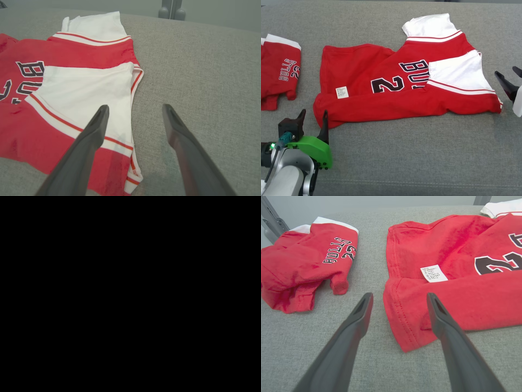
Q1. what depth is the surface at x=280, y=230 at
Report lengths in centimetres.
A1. 70 centimetres

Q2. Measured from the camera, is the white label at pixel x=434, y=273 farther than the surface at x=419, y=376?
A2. yes

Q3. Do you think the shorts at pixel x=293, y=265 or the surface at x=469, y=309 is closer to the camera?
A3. the surface at x=469, y=309

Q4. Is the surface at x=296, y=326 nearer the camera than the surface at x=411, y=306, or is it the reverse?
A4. the surface at x=411, y=306

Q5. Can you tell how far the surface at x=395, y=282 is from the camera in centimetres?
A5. 16 centimetres

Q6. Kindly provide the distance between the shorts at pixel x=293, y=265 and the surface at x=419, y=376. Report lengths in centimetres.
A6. 20 centimetres

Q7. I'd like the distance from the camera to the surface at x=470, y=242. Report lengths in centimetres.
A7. 21 centimetres

